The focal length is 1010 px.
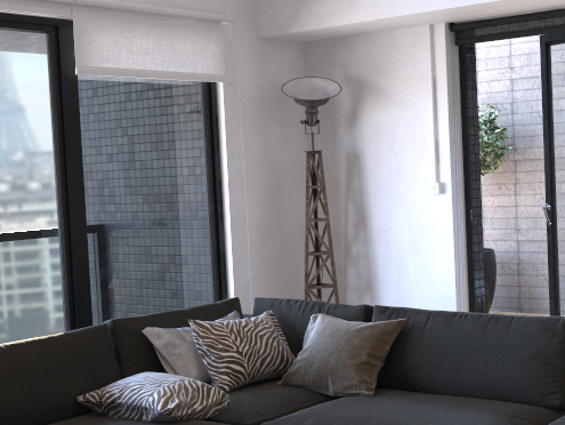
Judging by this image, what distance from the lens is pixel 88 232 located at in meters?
4.96

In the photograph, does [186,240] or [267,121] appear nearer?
[186,240]

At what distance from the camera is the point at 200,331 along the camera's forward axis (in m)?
4.34

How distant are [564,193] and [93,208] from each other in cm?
271

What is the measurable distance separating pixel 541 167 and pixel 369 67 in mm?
3310

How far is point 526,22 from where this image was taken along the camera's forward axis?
5.10 metres

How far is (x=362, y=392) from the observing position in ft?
13.4

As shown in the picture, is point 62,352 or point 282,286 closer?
point 62,352

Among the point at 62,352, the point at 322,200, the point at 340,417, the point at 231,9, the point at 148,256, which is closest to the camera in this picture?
the point at 340,417

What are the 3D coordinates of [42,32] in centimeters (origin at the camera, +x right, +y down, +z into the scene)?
(-109, -82, 477)

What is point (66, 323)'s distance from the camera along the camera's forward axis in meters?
4.85

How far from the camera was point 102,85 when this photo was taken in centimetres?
502

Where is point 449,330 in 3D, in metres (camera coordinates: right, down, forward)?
(0.68, 0.49, 4.11)

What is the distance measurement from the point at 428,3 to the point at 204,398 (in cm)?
224

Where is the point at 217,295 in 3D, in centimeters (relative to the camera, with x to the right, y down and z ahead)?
(-35, 45, 556)

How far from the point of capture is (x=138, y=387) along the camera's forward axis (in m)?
3.96

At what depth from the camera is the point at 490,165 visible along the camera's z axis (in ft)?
28.3

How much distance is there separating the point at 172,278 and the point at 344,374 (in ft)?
4.84

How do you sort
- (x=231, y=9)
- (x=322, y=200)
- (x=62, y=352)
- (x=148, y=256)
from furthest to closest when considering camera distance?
1. (x=322, y=200)
2. (x=231, y=9)
3. (x=148, y=256)
4. (x=62, y=352)

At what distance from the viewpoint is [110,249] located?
16.6 ft

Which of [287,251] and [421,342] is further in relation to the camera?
[287,251]

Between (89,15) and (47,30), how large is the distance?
8.4 inches

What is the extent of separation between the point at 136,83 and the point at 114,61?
0.25 m
